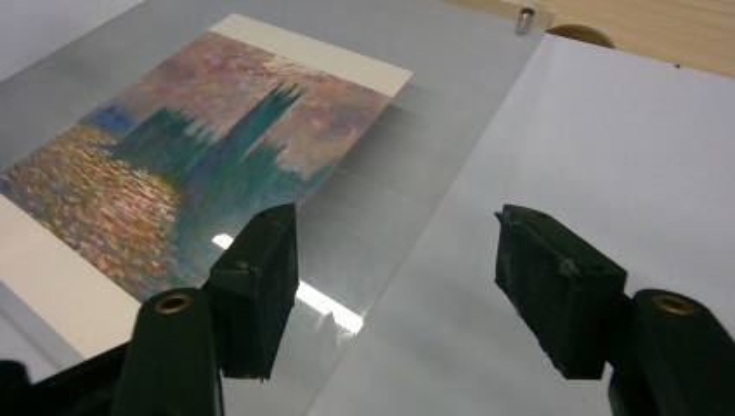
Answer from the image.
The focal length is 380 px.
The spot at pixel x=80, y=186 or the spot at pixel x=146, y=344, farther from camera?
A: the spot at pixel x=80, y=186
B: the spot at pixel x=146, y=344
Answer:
A
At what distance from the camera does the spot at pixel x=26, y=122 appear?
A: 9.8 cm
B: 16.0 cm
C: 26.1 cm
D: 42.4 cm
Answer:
C
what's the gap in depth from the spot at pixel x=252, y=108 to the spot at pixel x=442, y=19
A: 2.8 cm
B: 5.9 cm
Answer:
B
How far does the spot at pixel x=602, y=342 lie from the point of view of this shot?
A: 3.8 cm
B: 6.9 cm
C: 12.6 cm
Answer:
B
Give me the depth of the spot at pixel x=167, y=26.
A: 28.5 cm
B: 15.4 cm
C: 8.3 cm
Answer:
A
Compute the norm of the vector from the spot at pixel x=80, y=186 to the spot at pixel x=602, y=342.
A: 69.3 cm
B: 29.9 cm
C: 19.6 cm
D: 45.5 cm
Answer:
C
